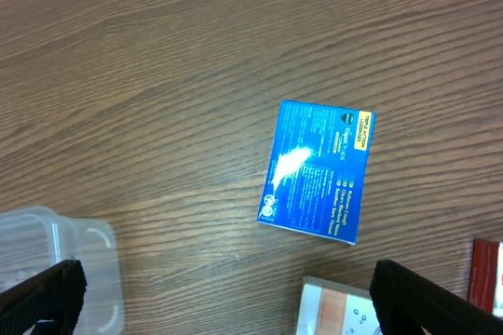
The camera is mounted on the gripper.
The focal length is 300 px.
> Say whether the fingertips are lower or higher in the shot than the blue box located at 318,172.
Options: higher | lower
lower
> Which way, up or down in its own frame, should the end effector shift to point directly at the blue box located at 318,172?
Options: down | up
down
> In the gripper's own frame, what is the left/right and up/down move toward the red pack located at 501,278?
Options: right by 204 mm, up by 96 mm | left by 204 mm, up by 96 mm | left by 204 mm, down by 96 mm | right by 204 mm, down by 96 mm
right by 204 mm, down by 96 mm
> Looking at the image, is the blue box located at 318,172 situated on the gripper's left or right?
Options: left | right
right
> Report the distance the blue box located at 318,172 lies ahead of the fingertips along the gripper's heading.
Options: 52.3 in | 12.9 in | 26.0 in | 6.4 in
6.4 in
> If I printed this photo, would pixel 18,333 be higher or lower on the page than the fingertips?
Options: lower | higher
lower
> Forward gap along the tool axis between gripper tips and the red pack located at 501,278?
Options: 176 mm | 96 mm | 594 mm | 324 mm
96 mm
